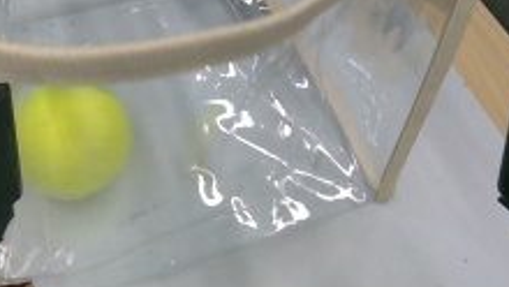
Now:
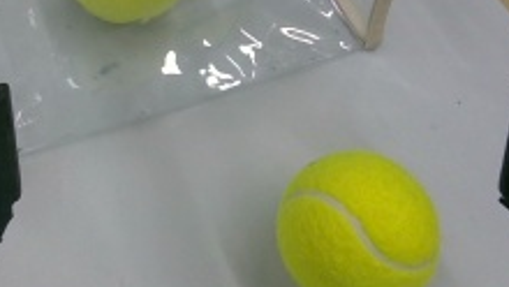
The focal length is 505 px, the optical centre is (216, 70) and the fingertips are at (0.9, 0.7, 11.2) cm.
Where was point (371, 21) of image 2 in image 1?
[386, 174]
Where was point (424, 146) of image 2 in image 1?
out of view
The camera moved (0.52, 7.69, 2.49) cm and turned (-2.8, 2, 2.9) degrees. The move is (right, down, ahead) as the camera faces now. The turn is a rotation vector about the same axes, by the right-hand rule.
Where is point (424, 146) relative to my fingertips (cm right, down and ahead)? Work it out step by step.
Same point in image 1: out of view, so can't triangulate
Depth by eye: about 27.9 cm
Right of the camera = (x - centre x) * depth / focal length = (424 - 216) * 27.9 / 505 = 11.5 cm
Down from the camera = (y - centre y) * depth / focal length = (146 - 70) * 27.9 / 505 = 4.2 cm
Offset = (right, down, depth) - fingertips = (11.5, 4.2, 27.9) - (0.9, 0.7, 11.2) = (10.6, 3.5, 16.7) cm
Between the fingers? no
